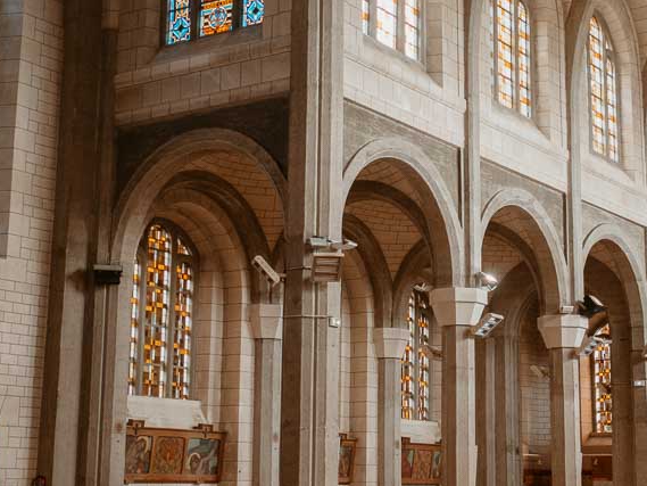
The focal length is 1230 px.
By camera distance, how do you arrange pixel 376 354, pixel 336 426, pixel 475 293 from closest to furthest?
pixel 336 426 < pixel 475 293 < pixel 376 354

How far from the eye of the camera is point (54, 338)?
14.9 meters

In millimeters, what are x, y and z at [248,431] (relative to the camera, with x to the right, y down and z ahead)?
(-1099, 2792, 18292)

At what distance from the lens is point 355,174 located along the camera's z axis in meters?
14.2

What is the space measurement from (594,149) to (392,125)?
242 inches

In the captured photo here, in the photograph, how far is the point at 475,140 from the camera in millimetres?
16236

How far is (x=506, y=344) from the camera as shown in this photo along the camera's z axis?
884 inches

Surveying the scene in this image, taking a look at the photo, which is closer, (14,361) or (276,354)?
(14,361)

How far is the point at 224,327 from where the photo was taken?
1852 centimetres

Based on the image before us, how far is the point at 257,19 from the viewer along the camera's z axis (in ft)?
48.5

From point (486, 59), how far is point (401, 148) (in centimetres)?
291

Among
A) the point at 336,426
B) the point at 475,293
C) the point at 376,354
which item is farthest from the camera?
the point at 376,354

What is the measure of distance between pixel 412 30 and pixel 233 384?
590 centimetres

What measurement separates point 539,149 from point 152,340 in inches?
246

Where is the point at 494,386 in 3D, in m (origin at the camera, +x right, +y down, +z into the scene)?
(3.08, 2.58, 21.97)

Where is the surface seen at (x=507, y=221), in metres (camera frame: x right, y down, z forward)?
(2.75, -0.32, 18.12)

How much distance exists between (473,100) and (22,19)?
586cm

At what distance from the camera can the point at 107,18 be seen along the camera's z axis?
51.6 feet

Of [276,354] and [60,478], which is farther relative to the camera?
[276,354]

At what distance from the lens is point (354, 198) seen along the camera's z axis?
18759 millimetres

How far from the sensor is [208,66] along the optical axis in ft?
48.6

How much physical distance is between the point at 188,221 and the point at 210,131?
147 inches
